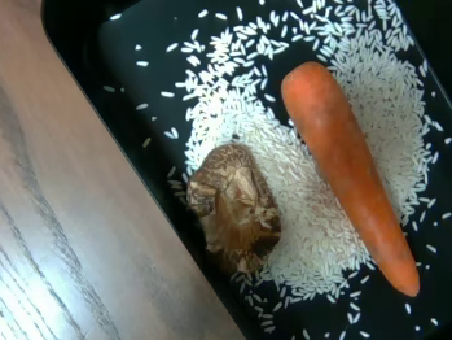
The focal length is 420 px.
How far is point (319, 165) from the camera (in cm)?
22.4
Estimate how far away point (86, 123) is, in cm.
22.2
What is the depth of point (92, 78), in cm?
21.9
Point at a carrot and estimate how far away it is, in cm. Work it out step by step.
Position in the image: (317, 103)
Edges: (296, 67), (418, 291)
Size in the image = √((418 − 296)² + (291 − 67)²) = 255 px
Actual size ≈ 13.6 cm
Depth = focal length × actual size / size in the image = 420 × 13.6 / 255 = 22.4 cm
